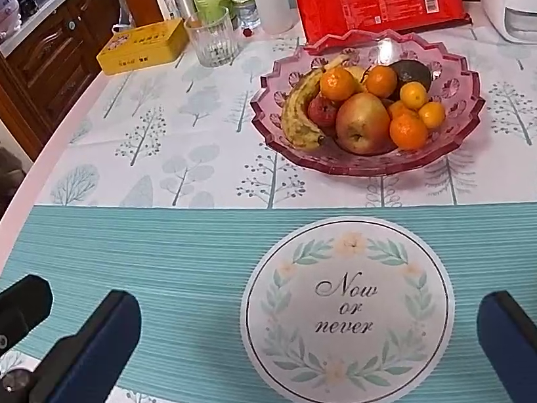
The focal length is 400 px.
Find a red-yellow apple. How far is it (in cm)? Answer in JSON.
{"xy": [364, 123], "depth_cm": 43.6}
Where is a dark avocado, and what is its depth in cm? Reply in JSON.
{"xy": [411, 72], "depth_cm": 47.5}
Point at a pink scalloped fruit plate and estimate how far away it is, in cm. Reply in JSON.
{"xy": [455, 84], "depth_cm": 47.4}
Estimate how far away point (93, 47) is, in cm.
163.4
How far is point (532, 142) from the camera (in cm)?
45.2
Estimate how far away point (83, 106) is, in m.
0.697
